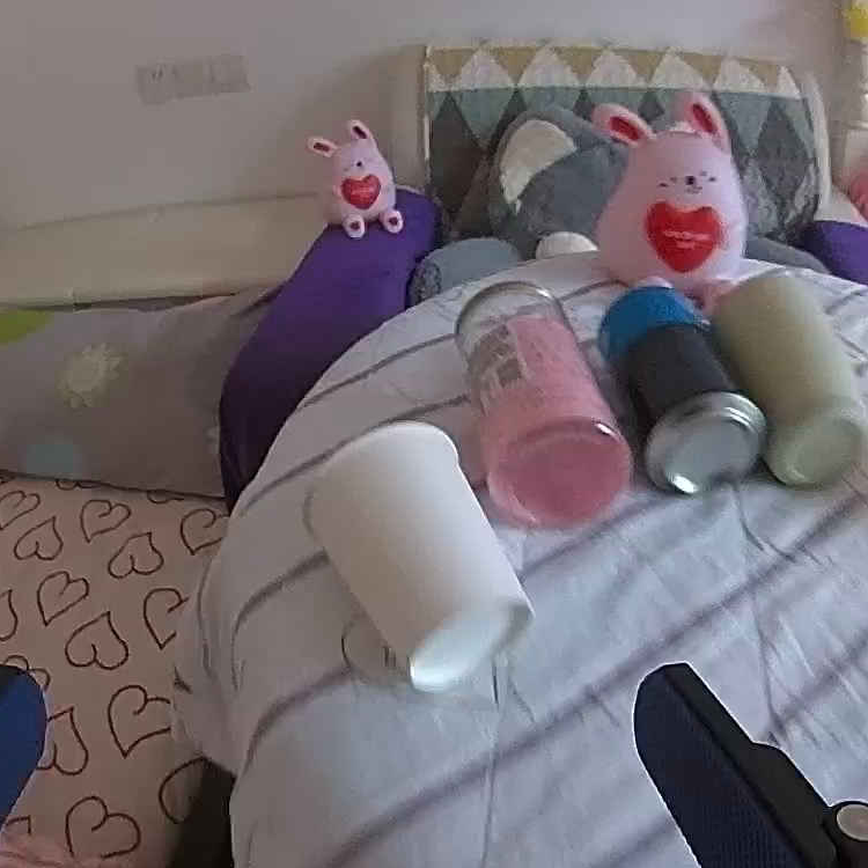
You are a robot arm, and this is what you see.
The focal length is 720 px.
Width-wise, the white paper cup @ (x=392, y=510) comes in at 5.9cm.
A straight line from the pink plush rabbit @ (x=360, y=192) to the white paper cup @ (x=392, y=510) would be 80.5cm long.
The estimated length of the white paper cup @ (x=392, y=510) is 10.2cm.
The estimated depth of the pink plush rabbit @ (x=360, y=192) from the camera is 96.5cm.
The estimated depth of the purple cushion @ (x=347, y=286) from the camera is 86.6cm.
